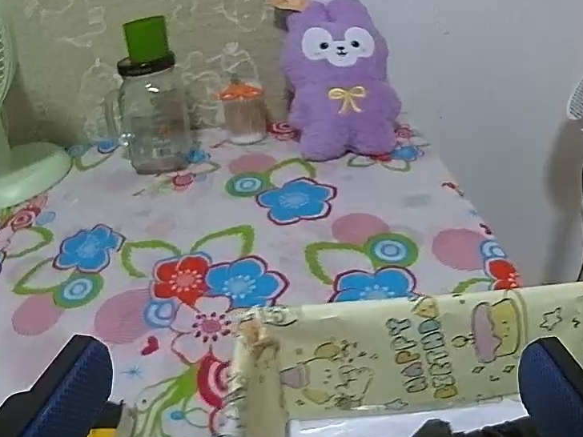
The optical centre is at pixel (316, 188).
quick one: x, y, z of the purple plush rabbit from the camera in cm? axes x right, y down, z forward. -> (3.9, -11.2, 57.3)
